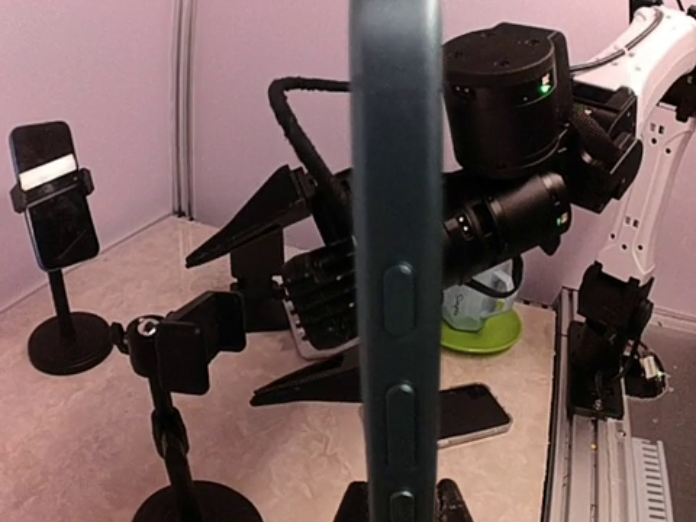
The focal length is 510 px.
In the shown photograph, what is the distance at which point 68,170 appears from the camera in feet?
1.52

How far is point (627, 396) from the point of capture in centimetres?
54.8

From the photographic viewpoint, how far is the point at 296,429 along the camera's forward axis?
19.40 inches

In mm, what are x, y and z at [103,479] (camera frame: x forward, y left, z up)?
(406, 227, -199)

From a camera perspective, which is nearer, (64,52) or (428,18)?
(428,18)

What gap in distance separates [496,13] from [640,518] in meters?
0.67

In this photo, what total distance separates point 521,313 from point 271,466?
43.8 centimetres

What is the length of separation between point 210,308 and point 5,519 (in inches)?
12.25

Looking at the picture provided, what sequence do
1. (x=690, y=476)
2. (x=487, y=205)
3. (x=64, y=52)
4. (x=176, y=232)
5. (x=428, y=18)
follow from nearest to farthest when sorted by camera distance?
1. (x=428, y=18)
2. (x=487, y=205)
3. (x=690, y=476)
4. (x=64, y=52)
5. (x=176, y=232)

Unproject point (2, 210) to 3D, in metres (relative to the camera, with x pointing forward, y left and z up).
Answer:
(0.599, 0.482, 0.065)

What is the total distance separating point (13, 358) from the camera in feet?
1.74

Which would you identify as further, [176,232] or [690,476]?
[176,232]

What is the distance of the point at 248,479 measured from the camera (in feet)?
1.42

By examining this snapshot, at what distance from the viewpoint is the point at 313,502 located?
414 millimetres

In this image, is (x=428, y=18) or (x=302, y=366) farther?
(x=302, y=366)

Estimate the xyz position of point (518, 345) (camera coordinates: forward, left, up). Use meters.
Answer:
(0.646, -0.224, -0.114)

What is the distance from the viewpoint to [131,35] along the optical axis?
748 mm

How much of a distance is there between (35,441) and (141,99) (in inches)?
23.78

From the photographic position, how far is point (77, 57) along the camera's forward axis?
2.161ft

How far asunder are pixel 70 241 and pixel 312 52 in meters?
0.51

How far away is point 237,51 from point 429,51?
90.1 centimetres

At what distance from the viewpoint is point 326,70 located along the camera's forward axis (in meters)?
0.80

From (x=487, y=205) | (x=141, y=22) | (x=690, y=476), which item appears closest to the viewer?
(x=487, y=205)
